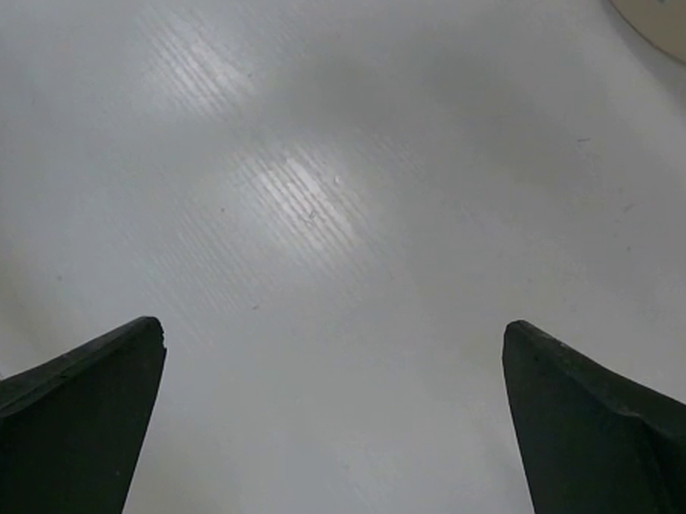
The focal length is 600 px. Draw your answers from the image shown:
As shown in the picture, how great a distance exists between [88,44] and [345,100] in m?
0.162

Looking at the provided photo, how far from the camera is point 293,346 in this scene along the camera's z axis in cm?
33.2

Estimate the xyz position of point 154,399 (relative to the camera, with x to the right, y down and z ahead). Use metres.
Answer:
(-0.045, 0.034, 0.143)

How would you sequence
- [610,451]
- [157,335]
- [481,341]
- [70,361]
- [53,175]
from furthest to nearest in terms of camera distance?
[53,175] > [481,341] > [157,335] > [70,361] > [610,451]

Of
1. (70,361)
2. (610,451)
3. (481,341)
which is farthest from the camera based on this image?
(481,341)

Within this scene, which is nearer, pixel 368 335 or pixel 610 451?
pixel 610 451

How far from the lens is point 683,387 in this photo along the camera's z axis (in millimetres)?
317

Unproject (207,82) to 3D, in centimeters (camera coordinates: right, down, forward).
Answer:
(-8.1, -10.4, 35.7)

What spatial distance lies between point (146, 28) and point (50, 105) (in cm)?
7.4

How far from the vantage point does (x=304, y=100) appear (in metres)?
0.352

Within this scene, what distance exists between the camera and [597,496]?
0.091m

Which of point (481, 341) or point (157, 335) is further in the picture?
point (481, 341)

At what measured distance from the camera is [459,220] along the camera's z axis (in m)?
0.337

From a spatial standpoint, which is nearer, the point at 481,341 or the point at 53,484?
the point at 53,484

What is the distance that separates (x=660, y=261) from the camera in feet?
1.074

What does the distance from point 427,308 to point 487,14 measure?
0.590 ft

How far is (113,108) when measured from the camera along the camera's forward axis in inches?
14.08

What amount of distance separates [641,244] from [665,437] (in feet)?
0.932

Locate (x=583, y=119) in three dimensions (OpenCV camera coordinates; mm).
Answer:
(139, -80, 341)

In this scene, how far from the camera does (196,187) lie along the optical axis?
13.71 inches

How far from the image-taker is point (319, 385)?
1.078ft

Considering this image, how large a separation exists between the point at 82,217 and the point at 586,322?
0.293 m

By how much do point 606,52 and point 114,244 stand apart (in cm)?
30.9
